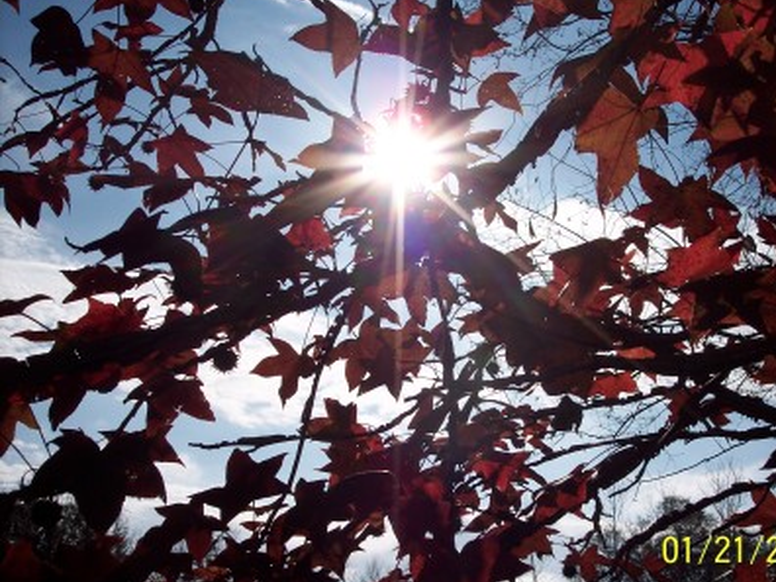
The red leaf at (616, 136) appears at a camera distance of 607 millimeters.
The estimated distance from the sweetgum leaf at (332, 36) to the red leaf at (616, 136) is 306 millimeters.
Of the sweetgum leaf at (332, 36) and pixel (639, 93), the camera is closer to pixel (639, 93).
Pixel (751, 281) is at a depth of 613 millimeters.
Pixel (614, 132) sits 607 millimeters from the camera.
